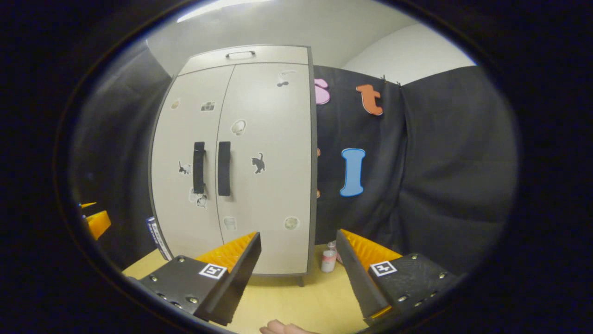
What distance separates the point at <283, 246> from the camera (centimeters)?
The depth is 39.6 centimeters.

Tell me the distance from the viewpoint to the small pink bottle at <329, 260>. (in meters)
Depth: 0.533 meters.

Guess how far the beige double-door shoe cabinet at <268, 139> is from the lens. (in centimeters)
Its depth is about 37.8 centimeters.

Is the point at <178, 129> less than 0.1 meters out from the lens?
no

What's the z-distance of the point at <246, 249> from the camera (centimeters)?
10.7 centimeters or so.

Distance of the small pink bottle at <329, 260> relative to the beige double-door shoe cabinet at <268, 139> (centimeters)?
The distance is about 60.1 centimeters.

